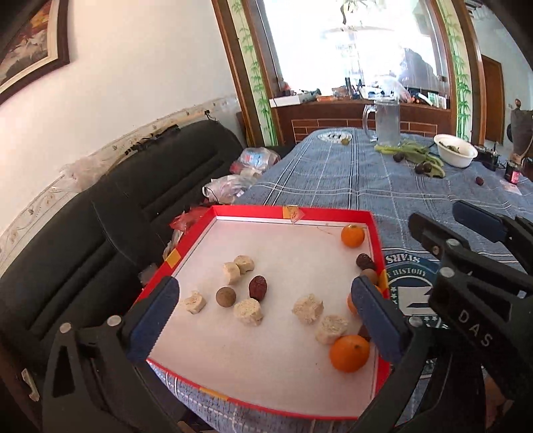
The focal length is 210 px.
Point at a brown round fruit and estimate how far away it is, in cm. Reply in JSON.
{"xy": [226, 296], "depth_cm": 20.1}
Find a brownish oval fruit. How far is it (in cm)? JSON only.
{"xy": [258, 284], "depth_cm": 21.0}
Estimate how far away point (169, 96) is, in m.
1.061
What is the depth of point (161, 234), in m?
0.833
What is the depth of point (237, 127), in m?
1.651
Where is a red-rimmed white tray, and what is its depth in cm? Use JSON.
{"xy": [274, 367], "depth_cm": 14.7}
